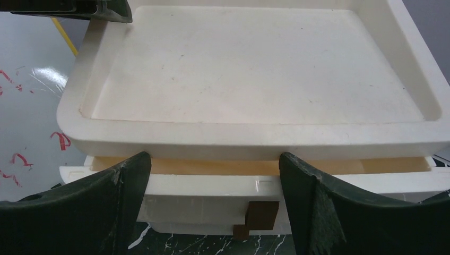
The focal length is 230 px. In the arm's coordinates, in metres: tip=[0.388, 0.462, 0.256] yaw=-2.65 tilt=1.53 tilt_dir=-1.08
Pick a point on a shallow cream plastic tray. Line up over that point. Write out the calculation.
Shallow cream plastic tray: at (255, 139)
Spot straight below the gripper: (213, 157)
Gap right in the image ≈ 0.026 m
Gap up in the image ≈ 0.002 m
Image right, in the arm's axes = (cos(yaw), sin(yaw)) = (cos(-2.65), sin(-2.65)) = (-0.882, -0.472)
Image up, in the arm's axes = (-sin(yaw), cos(yaw)) = (0.472, -0.882)
Move = gap right · image right + gap up · image up = 0.026 · (-0.882, -0.472) + 0.002 · (0.472, -0.882) = (-0.022, -0.014) m
Goal = tip + move = (0.388, 0.462) + (-0.022, -0.014) = (0.366, 0.448) m
Distance to move = √((-0.022)² + (-0.014)²) = 0.026 m
Lined up already (within 0.02 m)? 0.026 ≥ 0.02, so no
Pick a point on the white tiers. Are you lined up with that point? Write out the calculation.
White tiers: at (201, 186)
Spot straight below the gripper: (213, 157)
Gap right in the image ≈ -0.006 m
Gap up in the image ≈ -0.020 m
Image right, in the arm's axes = (cos(yaw), sin(yaw)) = (cos(-2.65), sin(-2.65)) = (-0.882, -0.472)
Image up, in the arm's axes = (-sin(yaw), cos(yaw)) = (0.472, -0.882)
Move = gap right · image right + gap up · image up = -0.006 · (-0.882, -0.472) + (-0.020) · (0.472, -0.882) = (-0.004, 0.020) m
Goal = tip + move = (0.388, 0.462) + (-0.004, 0.020) = (0.384, 0.482) m
Distance to move = √((-0.004)² + 0.020²) = 0.02040 m
Lined up (within 0.02 m)? 0.02040 ≥ 0.02, so no
